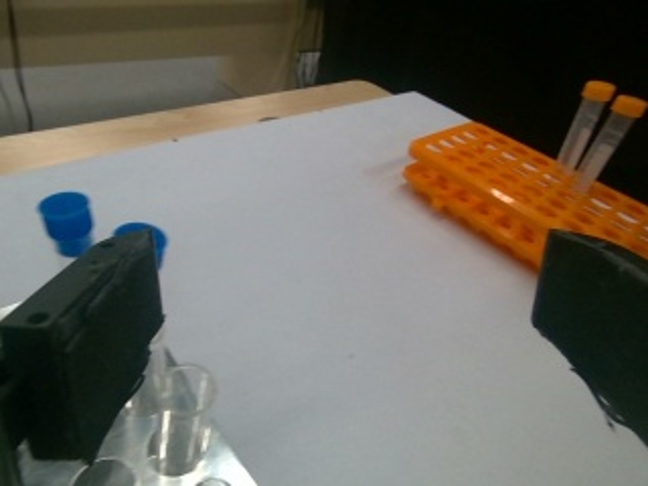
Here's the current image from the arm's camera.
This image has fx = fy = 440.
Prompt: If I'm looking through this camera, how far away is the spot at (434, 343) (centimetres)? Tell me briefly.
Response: The spot at (434, 343) sits about 29.7 cm away.

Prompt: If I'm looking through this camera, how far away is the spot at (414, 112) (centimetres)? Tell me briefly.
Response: The spot at (414, 112) sits about 61.1 cm away.

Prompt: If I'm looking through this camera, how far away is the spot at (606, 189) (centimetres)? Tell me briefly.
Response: The spot at (606, 189) sits about 41.3 cm away.

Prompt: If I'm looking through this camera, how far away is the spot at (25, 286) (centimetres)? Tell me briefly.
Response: The spot at (25, 286) sits about 26.2 cm away.

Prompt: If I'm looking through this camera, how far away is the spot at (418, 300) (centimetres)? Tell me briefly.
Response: The spot at (418, 300) sits about 32.4 cm away.

